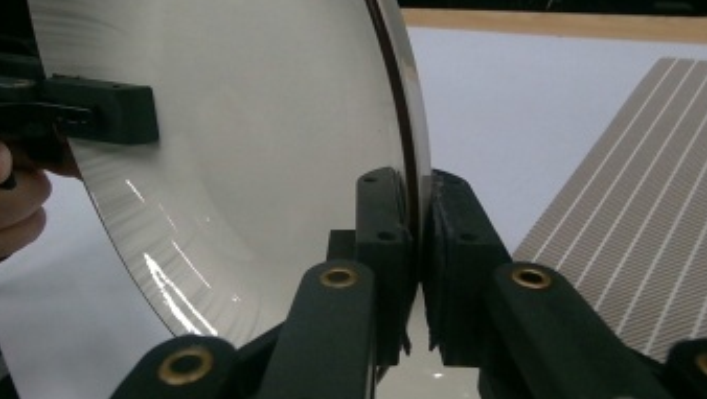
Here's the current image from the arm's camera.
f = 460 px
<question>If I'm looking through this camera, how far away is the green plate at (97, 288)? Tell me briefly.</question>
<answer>I don't see any green plate in this image.</answer>
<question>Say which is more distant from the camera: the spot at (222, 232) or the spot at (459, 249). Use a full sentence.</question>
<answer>From the camera's viewpoint, the farther of the spot at (222, 232) and the spot at (459, 249) is the spot at (222, 232).</answer>
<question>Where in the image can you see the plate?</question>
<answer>(241, 134)</answer>
